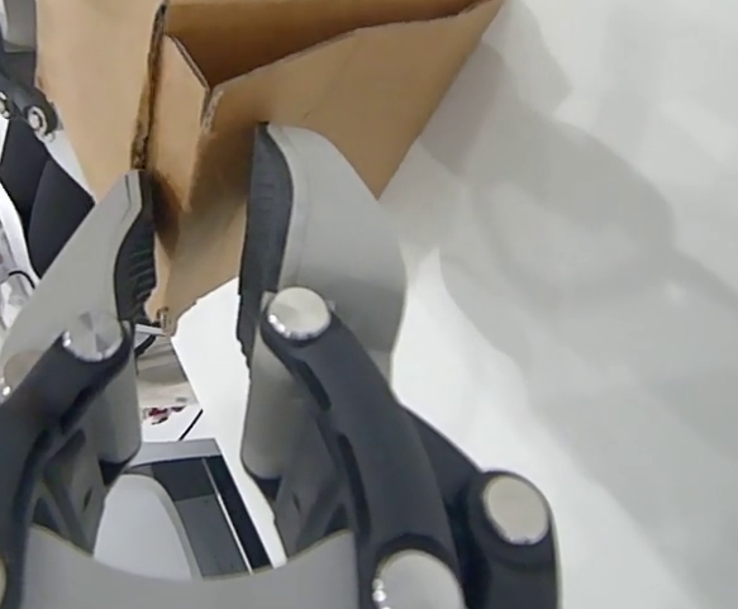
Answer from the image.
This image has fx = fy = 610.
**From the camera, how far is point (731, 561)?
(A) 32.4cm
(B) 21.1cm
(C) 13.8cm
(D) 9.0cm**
C

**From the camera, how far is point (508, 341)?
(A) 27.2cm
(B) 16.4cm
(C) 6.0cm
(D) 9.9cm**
B

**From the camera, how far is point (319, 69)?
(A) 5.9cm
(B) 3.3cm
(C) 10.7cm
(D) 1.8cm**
C

